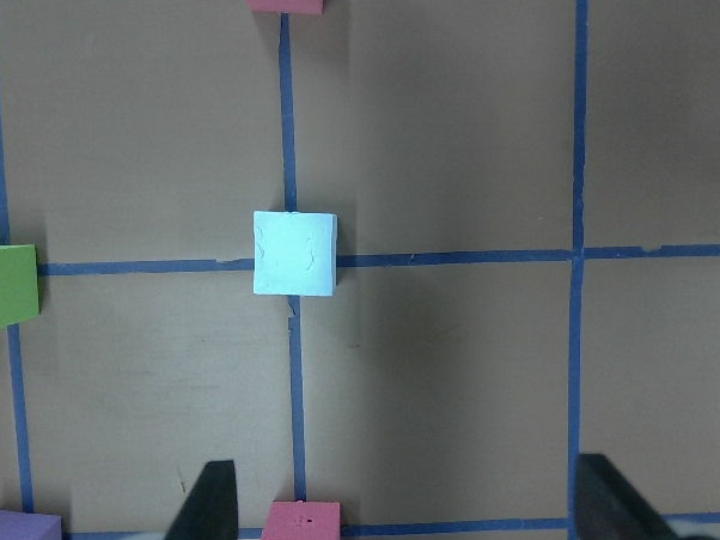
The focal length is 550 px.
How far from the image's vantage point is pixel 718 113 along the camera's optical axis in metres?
0.46

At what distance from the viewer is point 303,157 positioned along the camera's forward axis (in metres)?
0.46

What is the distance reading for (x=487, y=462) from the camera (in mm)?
485

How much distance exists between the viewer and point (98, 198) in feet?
1.51

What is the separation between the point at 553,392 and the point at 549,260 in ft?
0.38

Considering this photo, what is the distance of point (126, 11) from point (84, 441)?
0.36m

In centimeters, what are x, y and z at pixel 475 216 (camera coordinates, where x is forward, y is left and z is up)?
(46.5, -9.7, 4.5)

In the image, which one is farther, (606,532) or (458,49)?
(458,49)

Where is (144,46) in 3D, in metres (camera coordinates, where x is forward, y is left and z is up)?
(0.449, 0.175, 0.182)

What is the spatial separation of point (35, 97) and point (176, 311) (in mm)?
209

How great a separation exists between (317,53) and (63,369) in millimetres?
342

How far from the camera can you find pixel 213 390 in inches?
18.80

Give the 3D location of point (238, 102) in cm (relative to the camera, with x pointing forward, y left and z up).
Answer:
(45.4, 9.9, 13.7)

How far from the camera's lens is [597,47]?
0.45 m

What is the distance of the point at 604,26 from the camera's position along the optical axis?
450 millimetres

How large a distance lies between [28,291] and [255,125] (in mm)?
230

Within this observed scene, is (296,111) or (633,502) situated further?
(296,111)

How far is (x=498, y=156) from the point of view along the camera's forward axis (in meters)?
0.46

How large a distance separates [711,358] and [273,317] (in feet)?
1.24

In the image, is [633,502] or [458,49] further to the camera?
[458,49]

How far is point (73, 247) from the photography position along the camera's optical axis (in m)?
0.47
